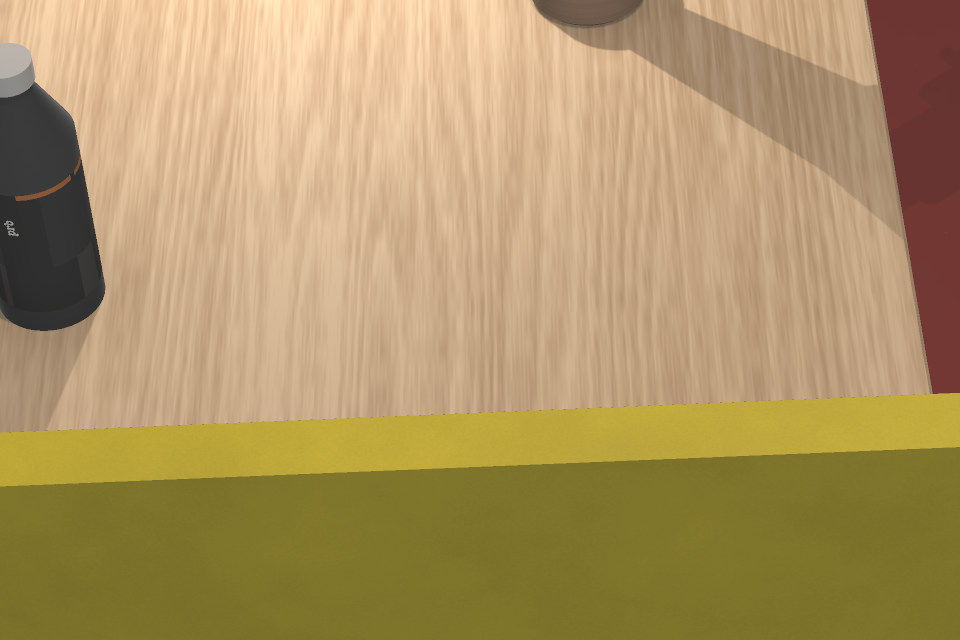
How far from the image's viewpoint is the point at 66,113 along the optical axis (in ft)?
5.309

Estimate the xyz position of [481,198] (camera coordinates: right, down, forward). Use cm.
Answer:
(0.1, -7.1, 174.0)

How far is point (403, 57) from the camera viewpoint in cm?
183.7

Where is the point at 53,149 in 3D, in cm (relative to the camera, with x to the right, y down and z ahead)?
(-23.1, -9.2, 159.9)

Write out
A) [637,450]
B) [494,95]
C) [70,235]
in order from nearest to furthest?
[637,450] < [70,235] < [494,95]

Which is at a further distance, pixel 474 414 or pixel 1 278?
pixel 1 278

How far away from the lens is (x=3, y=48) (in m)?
1.587

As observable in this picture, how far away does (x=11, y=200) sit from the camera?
5.278 feet

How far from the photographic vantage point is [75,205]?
5.354 ft

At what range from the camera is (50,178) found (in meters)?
1.605

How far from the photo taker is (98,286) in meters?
1.684

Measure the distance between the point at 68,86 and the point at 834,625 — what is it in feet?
3.540

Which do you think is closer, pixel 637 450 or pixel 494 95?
pixel 637 450

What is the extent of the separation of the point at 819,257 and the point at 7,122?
0.465 m

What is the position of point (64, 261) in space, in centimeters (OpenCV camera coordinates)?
(-23.1, -3.3, 164.7)

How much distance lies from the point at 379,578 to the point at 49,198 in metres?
0.828

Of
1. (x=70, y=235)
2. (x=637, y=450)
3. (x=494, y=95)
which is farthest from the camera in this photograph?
(x=494, y=95)

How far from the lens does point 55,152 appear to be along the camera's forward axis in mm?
1600

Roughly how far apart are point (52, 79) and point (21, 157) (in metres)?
0.254

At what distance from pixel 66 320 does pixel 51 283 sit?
31 millimetres

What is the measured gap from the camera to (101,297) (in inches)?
66.61

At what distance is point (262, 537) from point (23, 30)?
1115 millimetres

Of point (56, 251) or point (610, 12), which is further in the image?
point (610, 12)
